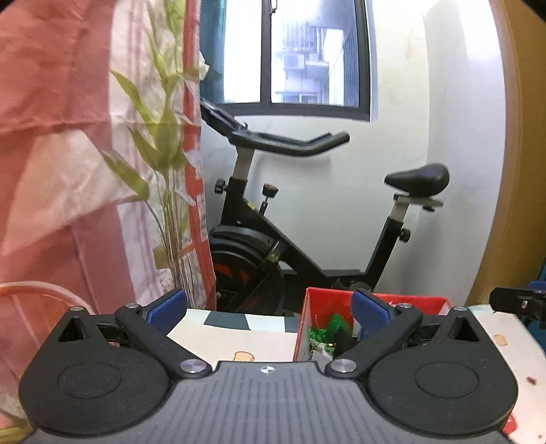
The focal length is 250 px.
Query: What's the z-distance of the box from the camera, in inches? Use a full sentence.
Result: The depth at the box is 18.9 inches.
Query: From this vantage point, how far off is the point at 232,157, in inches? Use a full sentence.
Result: The distance from the camera to the point at 232,157 is 44.1 inches.
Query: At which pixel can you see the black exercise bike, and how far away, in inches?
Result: 275,233, 36.4 inches
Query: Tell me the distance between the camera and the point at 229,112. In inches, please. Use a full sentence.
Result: From the lens, the point at 229,112 is about 46.0 inches away.
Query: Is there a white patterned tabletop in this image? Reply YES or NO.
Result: YES
